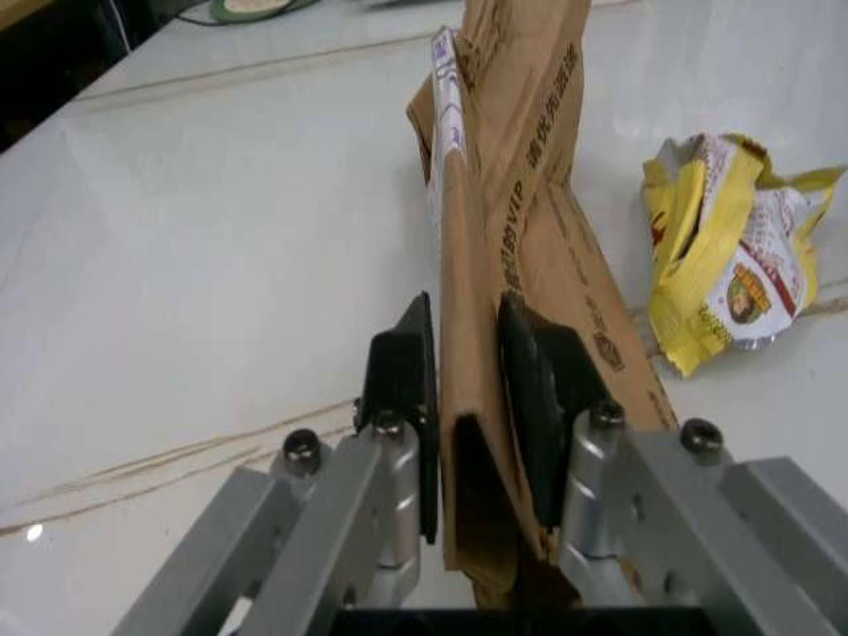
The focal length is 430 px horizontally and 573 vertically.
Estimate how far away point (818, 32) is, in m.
0.287
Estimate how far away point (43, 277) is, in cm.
27.5
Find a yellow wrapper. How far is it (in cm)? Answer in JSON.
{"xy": [722, 266], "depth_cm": 15.2}
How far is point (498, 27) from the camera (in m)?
0.176
